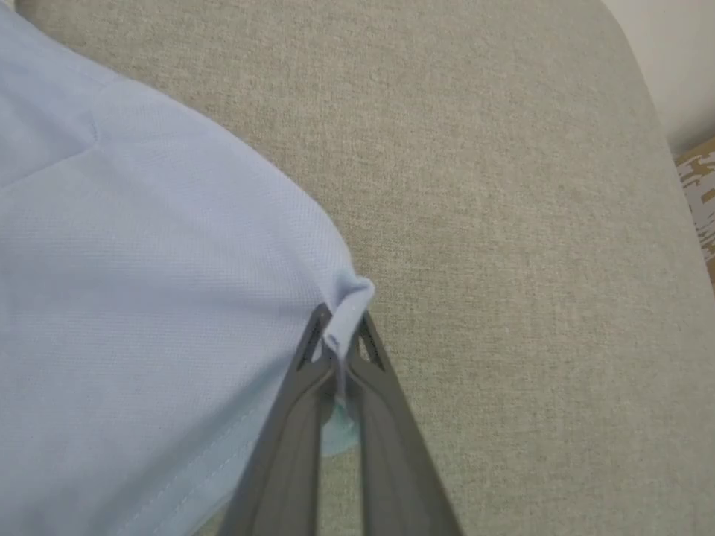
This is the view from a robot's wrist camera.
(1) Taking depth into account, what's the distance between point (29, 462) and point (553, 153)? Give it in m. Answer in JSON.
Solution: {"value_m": 0.259}
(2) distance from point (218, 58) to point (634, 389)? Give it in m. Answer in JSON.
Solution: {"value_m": 0.245}
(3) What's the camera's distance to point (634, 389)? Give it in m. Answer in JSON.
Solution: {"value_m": 0.179}
